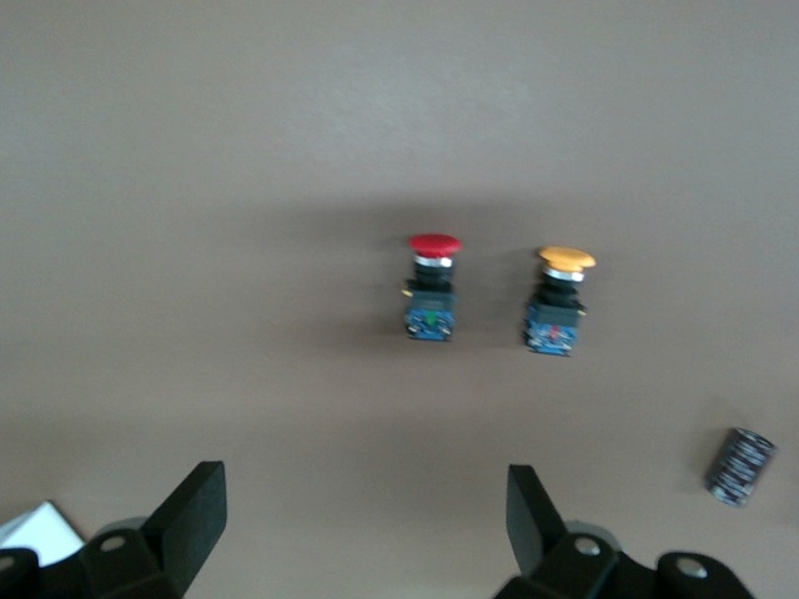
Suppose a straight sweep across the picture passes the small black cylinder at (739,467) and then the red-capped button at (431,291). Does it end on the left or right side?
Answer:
left
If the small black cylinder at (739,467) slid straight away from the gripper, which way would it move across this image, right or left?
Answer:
right
